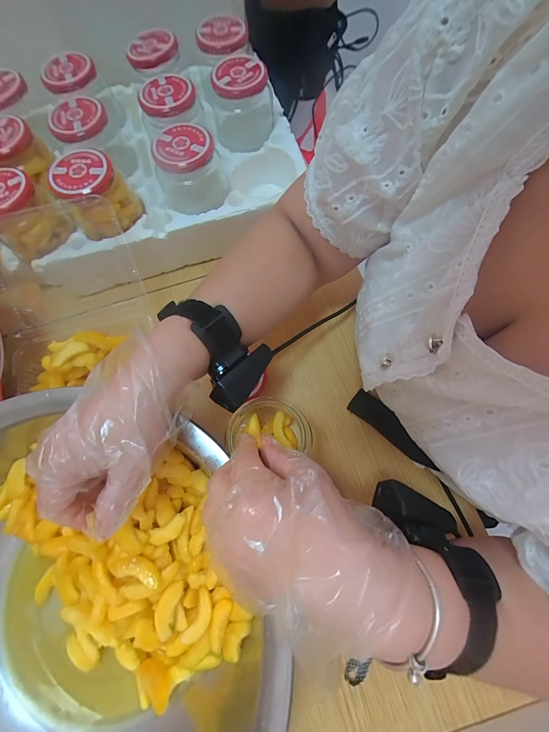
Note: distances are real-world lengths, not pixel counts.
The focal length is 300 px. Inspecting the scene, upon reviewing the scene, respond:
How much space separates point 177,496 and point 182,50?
0.577 m

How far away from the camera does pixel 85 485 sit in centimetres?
21.7

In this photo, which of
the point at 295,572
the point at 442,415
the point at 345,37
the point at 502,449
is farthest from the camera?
the point at 345,37

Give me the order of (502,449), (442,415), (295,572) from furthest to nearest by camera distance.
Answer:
(442,415) → (502,449) → (295,572)

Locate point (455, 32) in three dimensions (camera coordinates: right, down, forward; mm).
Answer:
(100, -184, 166)

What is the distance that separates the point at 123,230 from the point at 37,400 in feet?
0.776

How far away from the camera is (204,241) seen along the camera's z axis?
16.43 inches

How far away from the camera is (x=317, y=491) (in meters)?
0.178

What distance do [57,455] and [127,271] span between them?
30.9 cm

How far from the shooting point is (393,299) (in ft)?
0.827

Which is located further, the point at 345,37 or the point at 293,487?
the point at 345,37

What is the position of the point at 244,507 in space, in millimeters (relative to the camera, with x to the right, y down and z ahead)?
(-17, 79, 169)

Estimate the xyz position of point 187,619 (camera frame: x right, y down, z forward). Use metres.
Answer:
(-0.080, 0.233, 0.277)

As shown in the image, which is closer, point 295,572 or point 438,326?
point 295,572

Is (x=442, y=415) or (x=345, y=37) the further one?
(x=345, y=37)

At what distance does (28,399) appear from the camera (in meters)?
0.279

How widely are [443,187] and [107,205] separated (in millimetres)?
350

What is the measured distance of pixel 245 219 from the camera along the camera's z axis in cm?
40.5

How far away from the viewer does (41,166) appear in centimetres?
40.6

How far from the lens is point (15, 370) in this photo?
1.193 ft

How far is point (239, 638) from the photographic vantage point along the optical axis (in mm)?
274

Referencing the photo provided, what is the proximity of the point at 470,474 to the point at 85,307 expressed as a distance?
0.501 m

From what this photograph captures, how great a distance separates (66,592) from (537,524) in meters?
0.411
